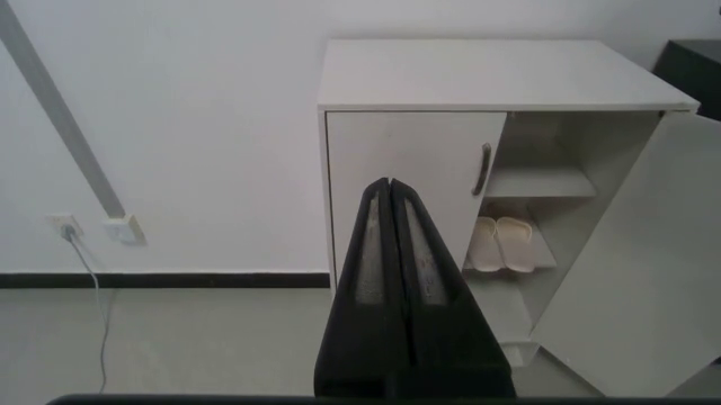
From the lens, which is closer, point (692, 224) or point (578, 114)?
point (692, 224)

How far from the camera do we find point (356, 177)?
50.8 cm

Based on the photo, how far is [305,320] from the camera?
100.8 centimetres

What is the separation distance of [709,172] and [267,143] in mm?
712

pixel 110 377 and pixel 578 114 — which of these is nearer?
pixel 578 114

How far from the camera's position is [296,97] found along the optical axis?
70.5 centimetres

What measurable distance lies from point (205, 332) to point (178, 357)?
8.3cm

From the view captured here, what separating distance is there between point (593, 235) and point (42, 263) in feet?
4.351

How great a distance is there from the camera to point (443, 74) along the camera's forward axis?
512 millimetres

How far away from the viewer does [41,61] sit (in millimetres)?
657

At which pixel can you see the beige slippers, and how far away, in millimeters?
(509, 243), 782 millimeters

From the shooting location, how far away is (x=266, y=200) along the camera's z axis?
86.7 centimetres

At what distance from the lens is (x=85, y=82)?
2.243 feet

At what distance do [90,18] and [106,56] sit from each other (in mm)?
62

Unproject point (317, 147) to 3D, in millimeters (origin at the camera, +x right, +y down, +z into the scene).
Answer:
(-87, -126, 774)

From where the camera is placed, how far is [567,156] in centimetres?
71.1

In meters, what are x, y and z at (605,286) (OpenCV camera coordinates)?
(0.436, 0.139, 0.646)

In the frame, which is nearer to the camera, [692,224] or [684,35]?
[692,224]
